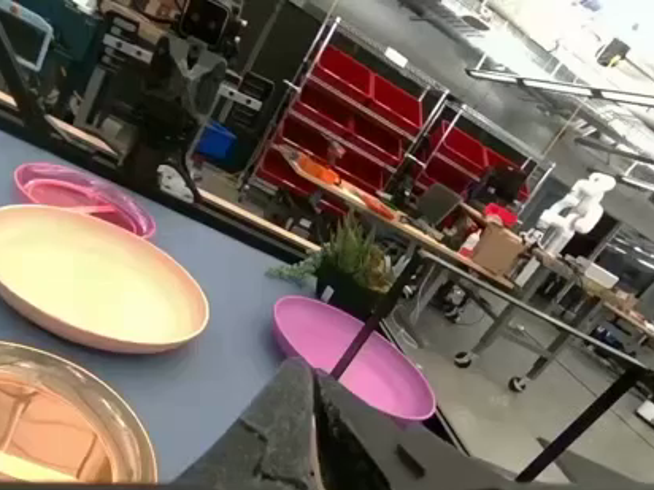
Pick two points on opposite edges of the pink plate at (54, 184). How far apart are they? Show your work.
Physical size ≈ 16.0 cm
Edge pixels: (14, 172), (152, 217)
Apparent size = √((152 - 14)² + (217 - 172)²) = 145 px
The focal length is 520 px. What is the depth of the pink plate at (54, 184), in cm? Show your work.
Depth = focal length · physical size / apparent size = 520 · 16.0 / 145 = 57.4 cm
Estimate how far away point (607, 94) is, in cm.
404.9
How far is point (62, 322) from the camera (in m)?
0.342
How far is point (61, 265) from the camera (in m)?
0.442
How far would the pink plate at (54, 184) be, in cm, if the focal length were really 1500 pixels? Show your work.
Depth = focal length · physical size / apparent size = 1500 · 16.0 / 145 = 165.5 cm
